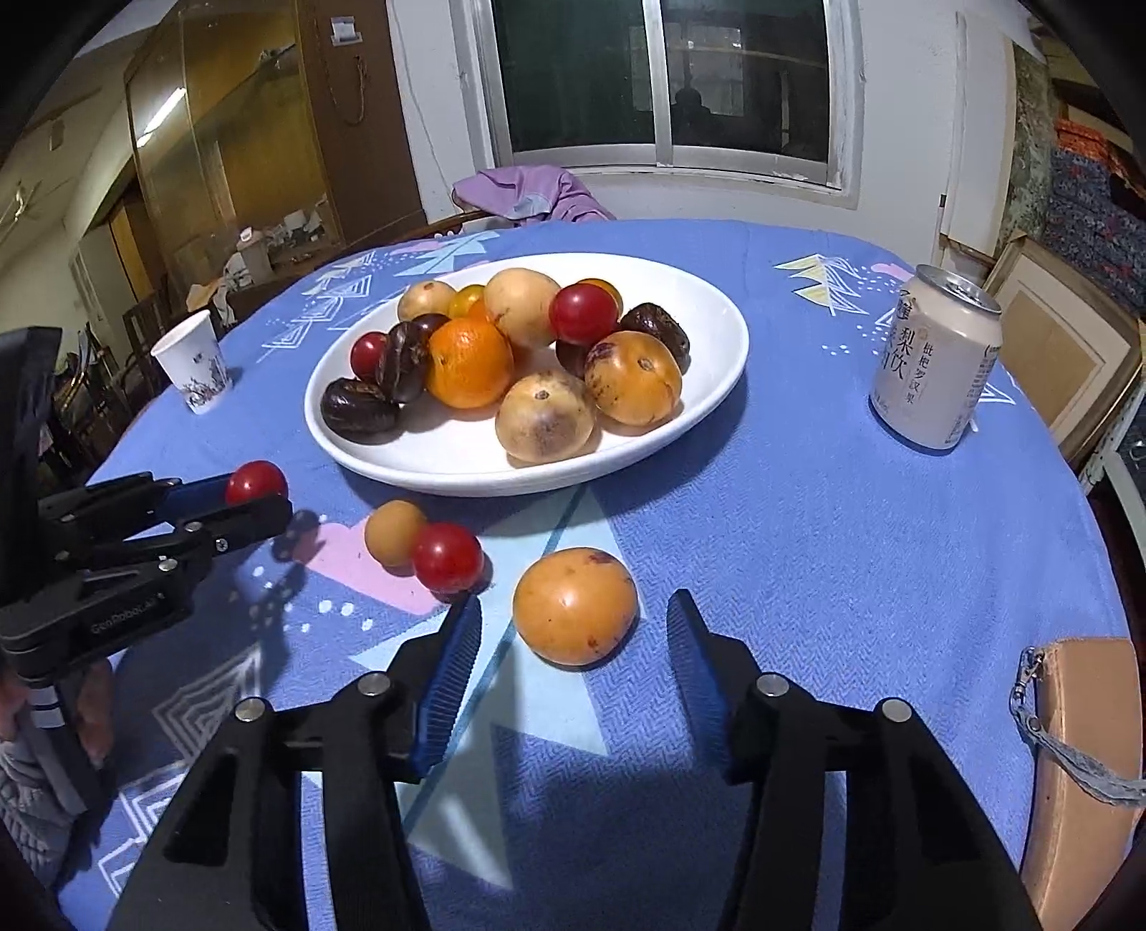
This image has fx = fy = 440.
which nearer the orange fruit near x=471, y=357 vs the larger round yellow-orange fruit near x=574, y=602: the larger round yellow-orange fruit
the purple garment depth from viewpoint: 921 millimeters
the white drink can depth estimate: 162 millimeters
